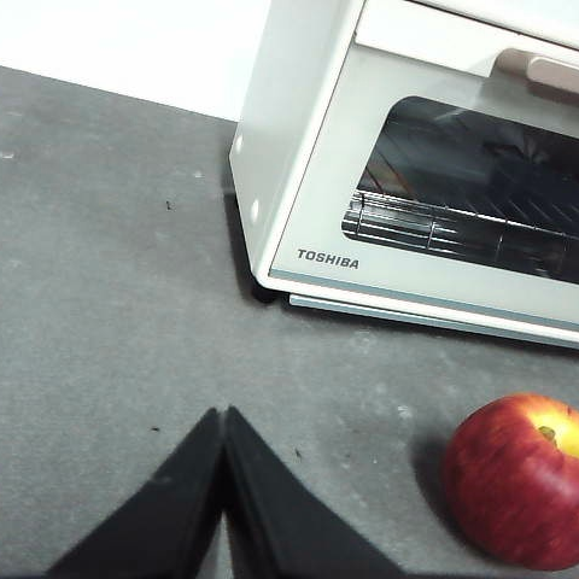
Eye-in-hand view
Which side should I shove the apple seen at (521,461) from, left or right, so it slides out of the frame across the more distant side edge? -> right
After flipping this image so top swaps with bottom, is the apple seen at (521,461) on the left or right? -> right
